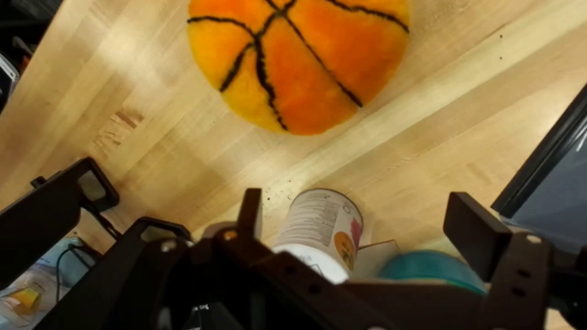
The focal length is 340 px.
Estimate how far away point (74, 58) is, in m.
0.345
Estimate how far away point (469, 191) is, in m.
0.289
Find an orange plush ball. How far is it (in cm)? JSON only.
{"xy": [298, 57], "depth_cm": 17.6}
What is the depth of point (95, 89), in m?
0.353
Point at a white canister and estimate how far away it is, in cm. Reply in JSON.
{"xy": [318, 236], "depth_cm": 26.4}
